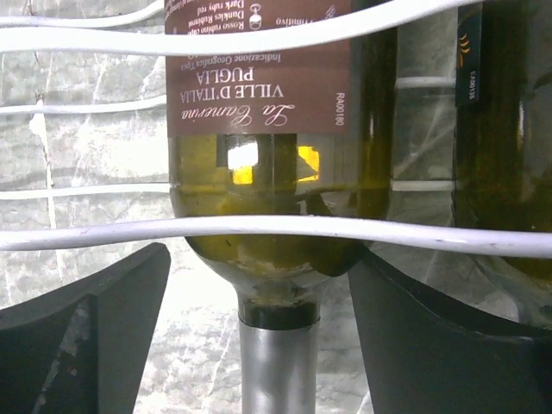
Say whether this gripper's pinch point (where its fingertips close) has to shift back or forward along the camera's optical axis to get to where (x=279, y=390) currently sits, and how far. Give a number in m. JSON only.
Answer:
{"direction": "back", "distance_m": 0.018}

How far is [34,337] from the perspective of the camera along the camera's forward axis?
0.068m

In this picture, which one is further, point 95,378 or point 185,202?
point 185,202

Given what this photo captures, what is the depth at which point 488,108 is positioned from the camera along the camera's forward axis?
0.110 metres

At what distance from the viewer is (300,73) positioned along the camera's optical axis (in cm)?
9.7

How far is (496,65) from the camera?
0.105m

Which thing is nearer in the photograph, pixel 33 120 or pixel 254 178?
pixel 254 178

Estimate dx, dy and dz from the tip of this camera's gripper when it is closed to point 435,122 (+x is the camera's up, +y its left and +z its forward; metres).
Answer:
(0.055, -0.078, 0.015)

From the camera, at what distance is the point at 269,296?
120 mm

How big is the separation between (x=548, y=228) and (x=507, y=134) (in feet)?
0.091

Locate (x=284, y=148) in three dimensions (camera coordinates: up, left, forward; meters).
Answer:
(0.016, -0.002, 0.100)

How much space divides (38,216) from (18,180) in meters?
0.022

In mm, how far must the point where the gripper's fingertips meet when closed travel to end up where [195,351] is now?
87

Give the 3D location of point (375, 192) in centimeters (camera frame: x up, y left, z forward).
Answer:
(0.4, -3.0, 11.5)

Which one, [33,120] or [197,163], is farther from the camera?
[33,120]

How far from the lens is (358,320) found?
132 mm

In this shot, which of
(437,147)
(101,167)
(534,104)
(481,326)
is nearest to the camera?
(481,326)

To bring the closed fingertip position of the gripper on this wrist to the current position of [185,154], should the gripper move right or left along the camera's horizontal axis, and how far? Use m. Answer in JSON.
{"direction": "left", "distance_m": 0.018}

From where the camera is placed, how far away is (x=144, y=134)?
0.616 ft

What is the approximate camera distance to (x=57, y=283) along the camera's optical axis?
0.689 feet

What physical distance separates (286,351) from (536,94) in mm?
106

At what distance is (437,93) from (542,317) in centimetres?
9.6

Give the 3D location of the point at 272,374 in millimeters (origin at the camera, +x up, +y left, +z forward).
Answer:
(-58, 1, 129)

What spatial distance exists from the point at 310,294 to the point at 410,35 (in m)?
0.118

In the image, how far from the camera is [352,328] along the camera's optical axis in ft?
0.607

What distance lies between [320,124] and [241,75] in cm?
2.4

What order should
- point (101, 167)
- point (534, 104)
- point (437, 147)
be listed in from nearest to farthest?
point (534, 104)
point (437, 147)
point (101, 167)
